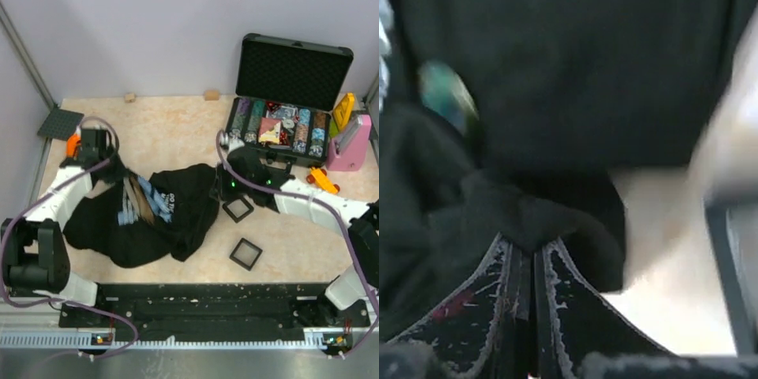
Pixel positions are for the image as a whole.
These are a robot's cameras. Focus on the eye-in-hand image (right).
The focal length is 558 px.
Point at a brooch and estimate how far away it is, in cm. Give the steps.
Location: (446, 94)
Edges: (419, 68), (479, 127)
Span in pixels = √((479 - 419)² + (127 - 68)²) = 84 px
Physical span ≈ 3.7 cm
Distance from the camera = focal length × physical span / span in pixels = 558 × 3.7 / 84 = 24.6 cm
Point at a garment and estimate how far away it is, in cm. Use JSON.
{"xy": [567, 3], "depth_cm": 21.8}
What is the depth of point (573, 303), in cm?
9.2
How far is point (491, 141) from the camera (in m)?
0.243
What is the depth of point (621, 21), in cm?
21.4
